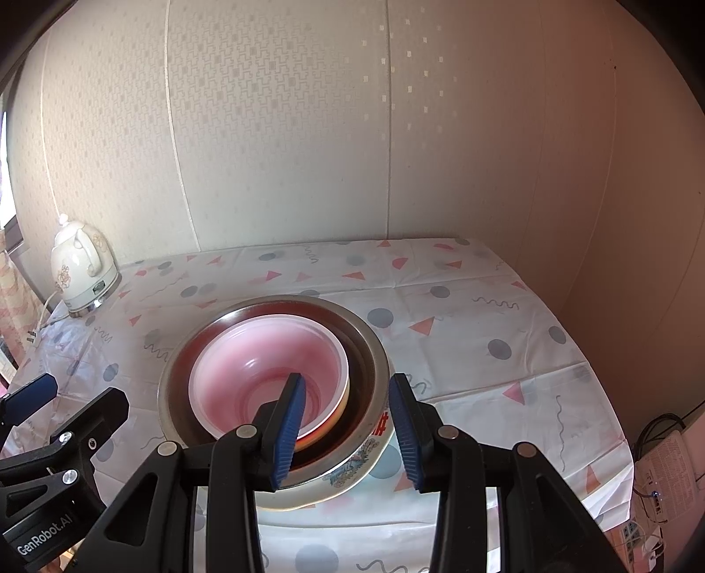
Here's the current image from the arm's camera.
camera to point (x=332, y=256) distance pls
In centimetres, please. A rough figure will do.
44 centimetres
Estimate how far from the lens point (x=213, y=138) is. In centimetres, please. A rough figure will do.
36 centimetres
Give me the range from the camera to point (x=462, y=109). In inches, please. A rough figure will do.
15 inches
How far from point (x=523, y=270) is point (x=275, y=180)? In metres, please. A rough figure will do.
0.67 metres
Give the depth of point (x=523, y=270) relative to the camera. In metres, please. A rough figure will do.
0.64 metres
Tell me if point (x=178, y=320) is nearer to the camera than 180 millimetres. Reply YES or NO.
NO
